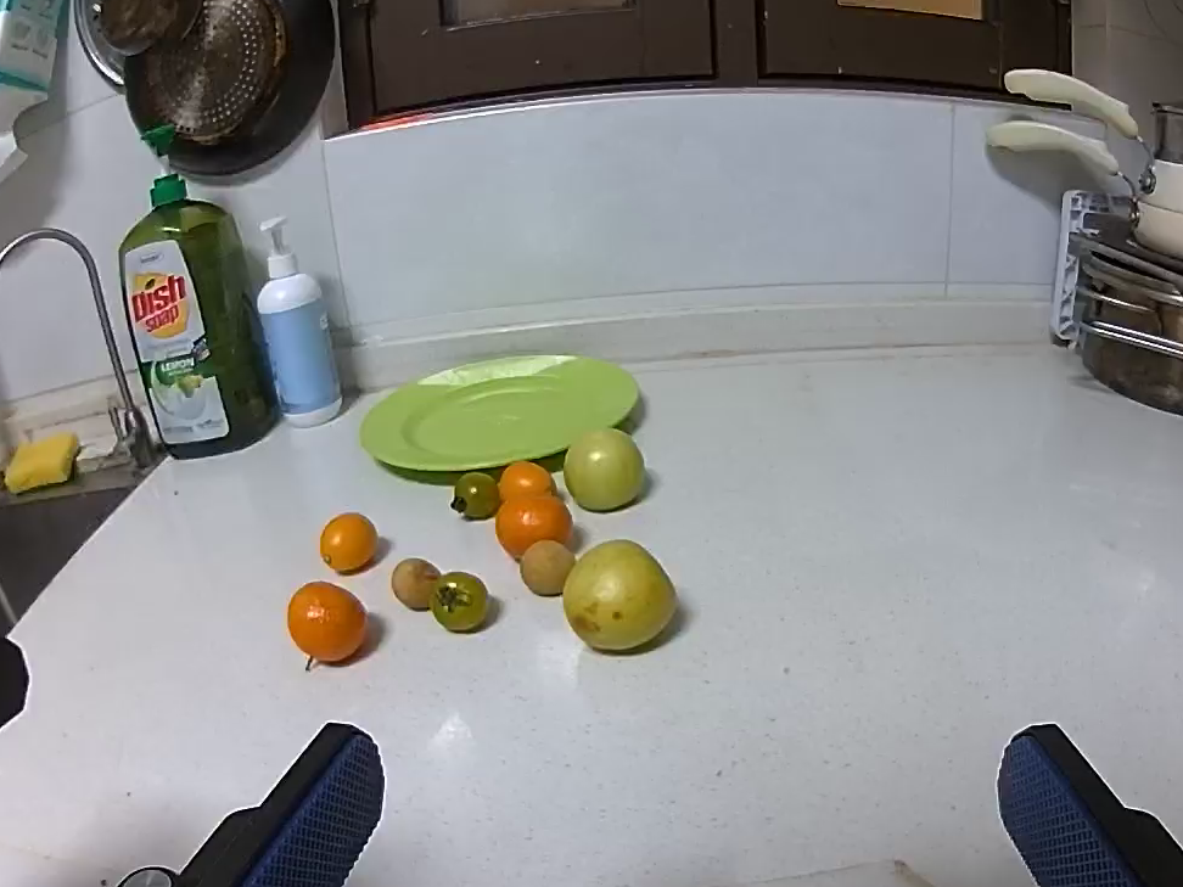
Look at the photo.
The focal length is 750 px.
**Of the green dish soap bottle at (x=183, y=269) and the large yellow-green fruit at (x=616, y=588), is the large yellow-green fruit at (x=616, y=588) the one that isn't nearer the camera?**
no

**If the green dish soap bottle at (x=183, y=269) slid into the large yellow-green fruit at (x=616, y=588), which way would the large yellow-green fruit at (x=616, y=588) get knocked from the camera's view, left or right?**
right

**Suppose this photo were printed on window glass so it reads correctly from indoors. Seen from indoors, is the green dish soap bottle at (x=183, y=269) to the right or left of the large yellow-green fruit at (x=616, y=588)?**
left

